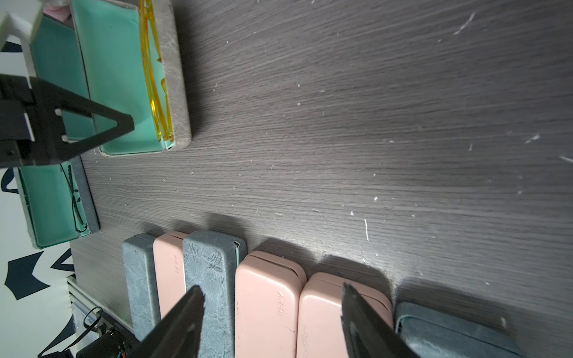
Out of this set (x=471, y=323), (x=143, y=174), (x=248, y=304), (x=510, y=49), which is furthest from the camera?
(x=143, y=174)

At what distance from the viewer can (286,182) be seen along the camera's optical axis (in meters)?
0.194

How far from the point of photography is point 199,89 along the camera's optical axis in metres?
0.235

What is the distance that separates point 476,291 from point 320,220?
112 mm

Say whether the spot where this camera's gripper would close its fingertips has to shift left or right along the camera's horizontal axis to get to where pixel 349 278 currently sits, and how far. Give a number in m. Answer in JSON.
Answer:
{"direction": "right", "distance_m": 0.061}

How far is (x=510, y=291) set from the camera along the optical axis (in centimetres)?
12.4

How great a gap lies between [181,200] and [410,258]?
27.3 cm

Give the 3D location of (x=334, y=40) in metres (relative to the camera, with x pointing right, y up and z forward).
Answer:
(0.044, 0.101, 0.155)

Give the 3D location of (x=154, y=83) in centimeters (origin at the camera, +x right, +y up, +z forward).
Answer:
(-13.4, 9.8, 21.7)

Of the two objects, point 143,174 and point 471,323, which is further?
point 143,174

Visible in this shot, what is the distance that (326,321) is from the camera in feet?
0.519

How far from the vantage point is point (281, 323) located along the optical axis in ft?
0.595

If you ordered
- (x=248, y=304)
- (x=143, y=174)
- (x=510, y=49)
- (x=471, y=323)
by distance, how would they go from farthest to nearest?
(x=143, y=174) > (x=248, y=304) > (x=471, y=323) > (x=510, y=49)

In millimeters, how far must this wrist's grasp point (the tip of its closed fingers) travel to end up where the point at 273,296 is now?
98

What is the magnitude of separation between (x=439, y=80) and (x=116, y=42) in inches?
12.32

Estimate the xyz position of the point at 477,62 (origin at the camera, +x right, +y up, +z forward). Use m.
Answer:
(0.117, 0.064, 0.118)

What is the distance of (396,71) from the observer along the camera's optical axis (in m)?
0.138

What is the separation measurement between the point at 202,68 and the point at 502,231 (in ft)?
0.943

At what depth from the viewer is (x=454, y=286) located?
13.9 centimetres

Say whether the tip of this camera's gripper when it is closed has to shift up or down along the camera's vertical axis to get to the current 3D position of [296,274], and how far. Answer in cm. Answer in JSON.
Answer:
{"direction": "down", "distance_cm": 3.0}

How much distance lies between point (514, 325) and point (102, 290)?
691 millimetres

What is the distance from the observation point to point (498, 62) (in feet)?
0.373

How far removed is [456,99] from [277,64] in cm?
13.6

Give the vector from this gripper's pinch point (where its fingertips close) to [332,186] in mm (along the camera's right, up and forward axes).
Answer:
(45, 45, 77)

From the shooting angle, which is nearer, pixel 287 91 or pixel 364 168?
pixel 364 168

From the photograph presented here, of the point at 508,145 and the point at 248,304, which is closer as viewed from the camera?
the point at 508,145

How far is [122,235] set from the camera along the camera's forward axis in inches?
15.50
